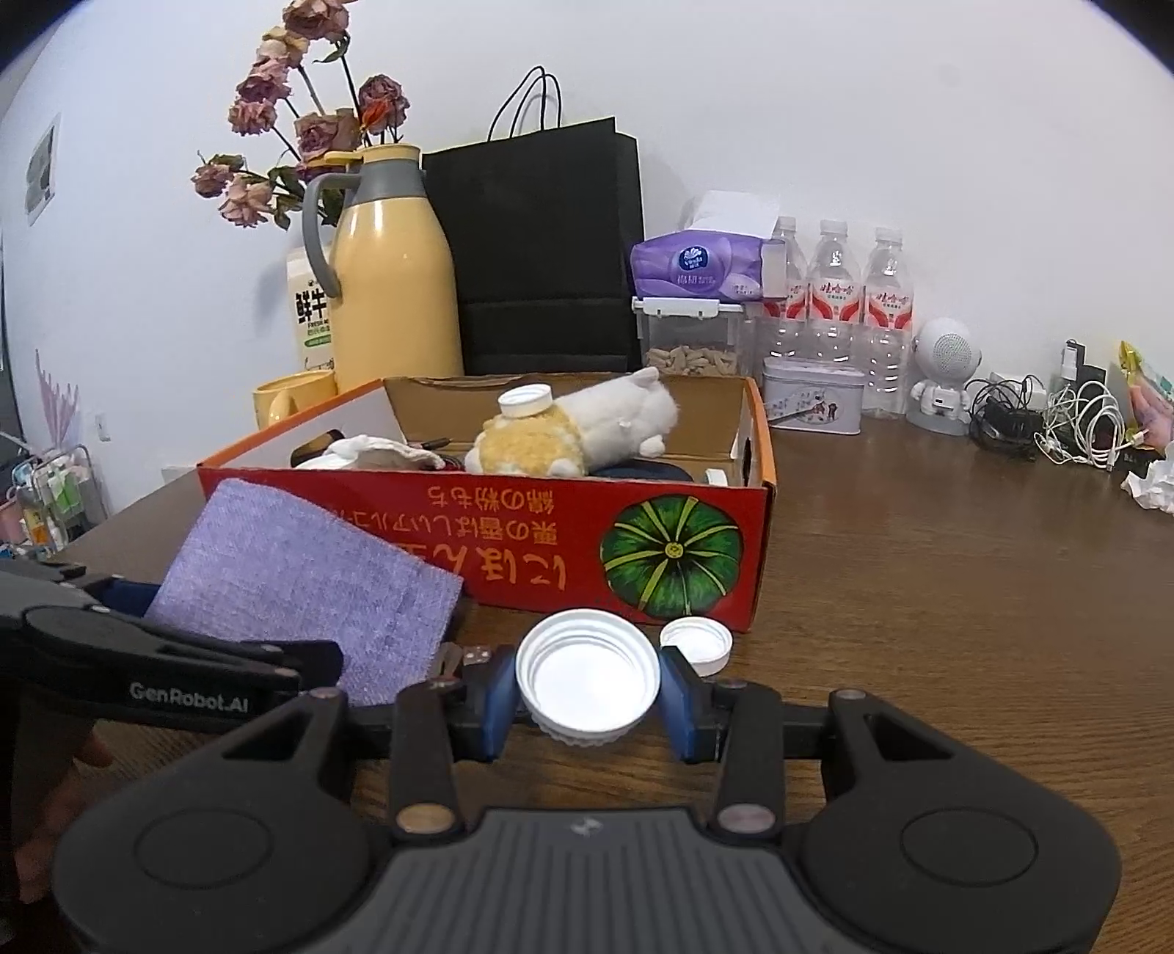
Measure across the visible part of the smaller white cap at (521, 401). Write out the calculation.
Actual span ≈ 3.0 cm
Edge pixels: (499, 406), (552, 395)
Span in pixels = √((552 − 499)² + (406 − 395)²) = 54 px
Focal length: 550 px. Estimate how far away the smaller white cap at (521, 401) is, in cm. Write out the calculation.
Depth = focal length × actual span / span in pixels = 550 × 3.0 / 54 = 30.6 cm
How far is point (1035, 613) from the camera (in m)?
0.22
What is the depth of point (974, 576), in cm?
26.2
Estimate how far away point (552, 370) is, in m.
0.59
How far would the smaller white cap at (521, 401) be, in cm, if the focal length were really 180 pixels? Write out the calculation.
Depth = focal length × actual span / span in pixels = 180 × 3.0 / 54 = 10.0 cm
